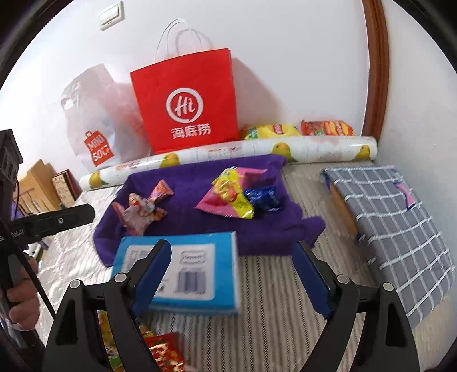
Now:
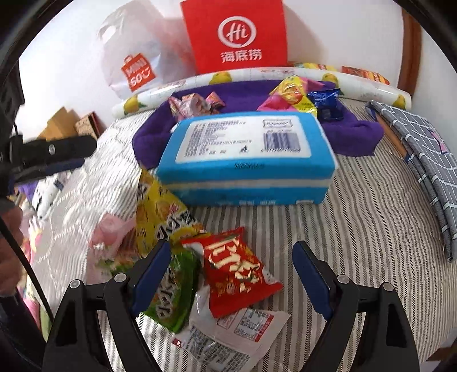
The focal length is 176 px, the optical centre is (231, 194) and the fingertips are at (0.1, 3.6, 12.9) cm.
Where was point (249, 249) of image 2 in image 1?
[174, 353]
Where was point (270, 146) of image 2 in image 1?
[181, 287]
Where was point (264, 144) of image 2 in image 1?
[176, 285]
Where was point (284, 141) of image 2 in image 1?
[193, 282]
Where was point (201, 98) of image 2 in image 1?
[143, 203]
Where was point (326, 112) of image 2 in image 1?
[265, 206]
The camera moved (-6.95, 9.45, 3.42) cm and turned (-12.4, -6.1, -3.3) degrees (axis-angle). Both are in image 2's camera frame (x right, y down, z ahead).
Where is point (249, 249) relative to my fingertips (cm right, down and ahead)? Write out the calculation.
In image 1: (174, 353)
Lens distortion: too large to triangulate
Depth by eye ≈ 13.0 cm
Right of the camera ≈ 1.4 cm
Down from the camera ≈ 4.3 cm
Offset = (right, down, depth) − fingertips = (1.4, 4.3, 13.0) − (0.1, 3.6, 12.9) = (1.3, 0.7, 0.1) cm
Would the fingertips close on that exact spot? yes
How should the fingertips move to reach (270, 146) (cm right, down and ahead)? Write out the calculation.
In image 1: (181, 287)
Lens distortion: too large to triangulate
Depth by eye ≈ 14.0 cm
Right of the camera ≈ 3.2 cm
Down from the camera ≈ -4.0 cm
Offset = (right, down, depth) − fingertips = (3.2, -4.0, 14.0) − (0.1, 3.6, 12.9) = (3.1, -7.6, 1.1) cm
Would the fingertips close on that exact spot? no
